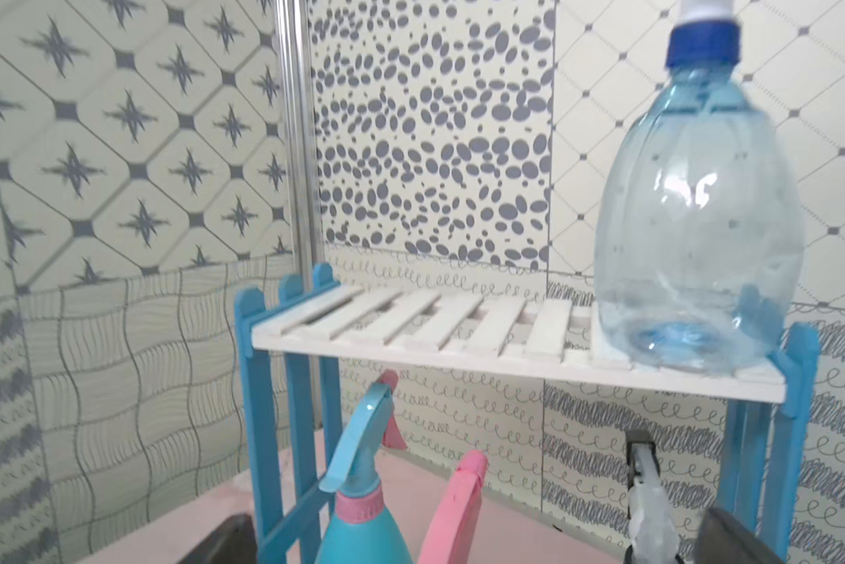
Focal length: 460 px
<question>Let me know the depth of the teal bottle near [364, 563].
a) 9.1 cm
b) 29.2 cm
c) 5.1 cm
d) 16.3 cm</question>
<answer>b</answer>
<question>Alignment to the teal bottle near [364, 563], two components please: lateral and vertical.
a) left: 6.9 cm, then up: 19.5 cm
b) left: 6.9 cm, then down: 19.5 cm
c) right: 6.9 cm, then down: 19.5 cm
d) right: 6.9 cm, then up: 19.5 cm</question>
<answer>b</answer>
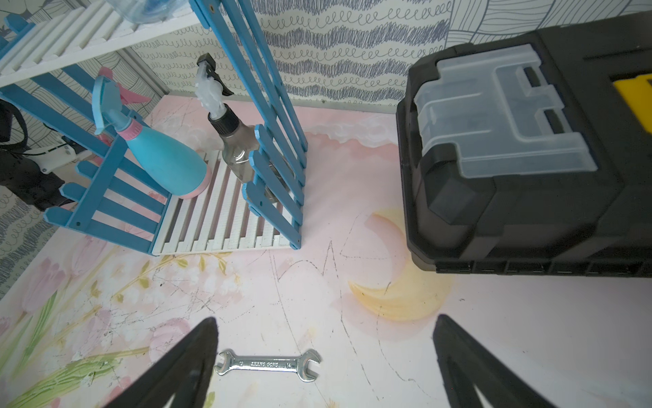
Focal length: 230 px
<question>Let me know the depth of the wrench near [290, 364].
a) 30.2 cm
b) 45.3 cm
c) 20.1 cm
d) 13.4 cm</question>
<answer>a</answer>
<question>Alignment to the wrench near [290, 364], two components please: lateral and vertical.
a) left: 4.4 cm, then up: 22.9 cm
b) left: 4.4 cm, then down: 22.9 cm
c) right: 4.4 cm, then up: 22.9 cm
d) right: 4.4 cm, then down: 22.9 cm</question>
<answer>b</answer>
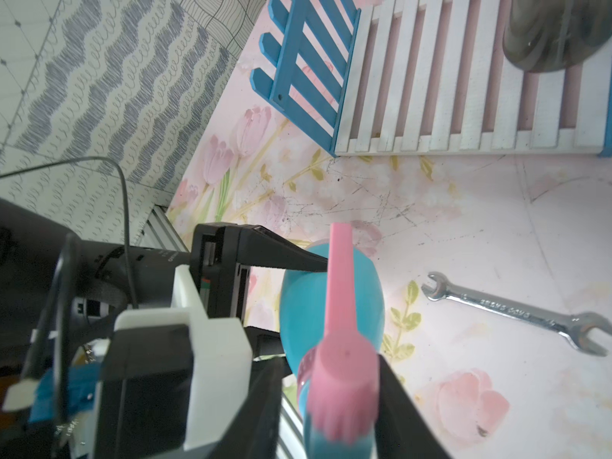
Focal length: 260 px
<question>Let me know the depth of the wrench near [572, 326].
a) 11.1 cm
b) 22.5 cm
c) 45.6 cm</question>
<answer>b</answer>
